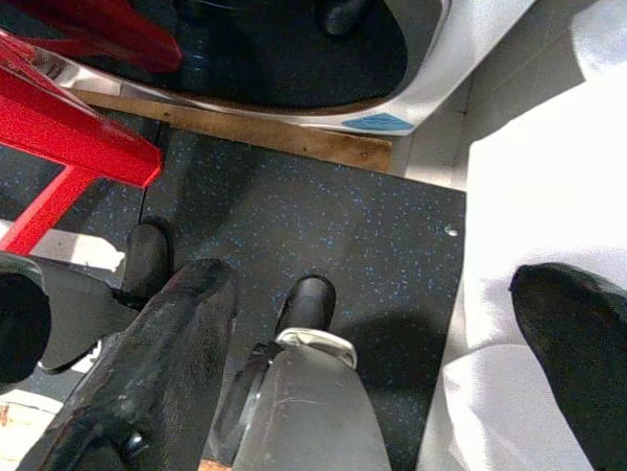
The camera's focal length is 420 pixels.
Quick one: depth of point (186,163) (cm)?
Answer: 63.1 centimetres
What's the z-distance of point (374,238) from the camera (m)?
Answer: 0.625 metres
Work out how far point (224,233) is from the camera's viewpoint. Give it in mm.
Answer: 631 millimetres
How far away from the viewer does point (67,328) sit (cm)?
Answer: 37.4 centimetres
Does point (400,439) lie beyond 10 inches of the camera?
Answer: Yes
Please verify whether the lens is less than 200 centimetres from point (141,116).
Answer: Yes
